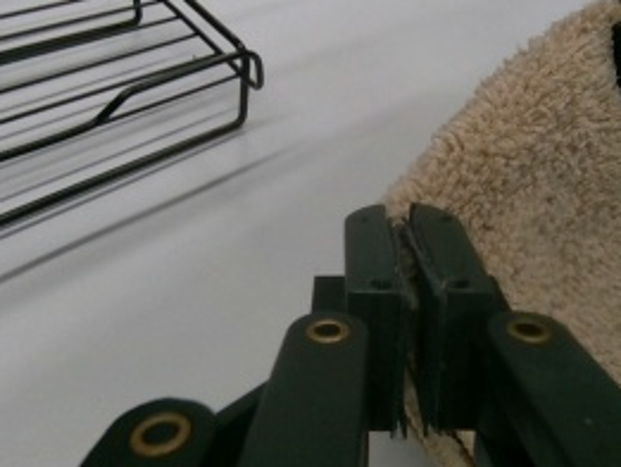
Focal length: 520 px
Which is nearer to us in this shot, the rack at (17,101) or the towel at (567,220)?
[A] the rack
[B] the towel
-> B
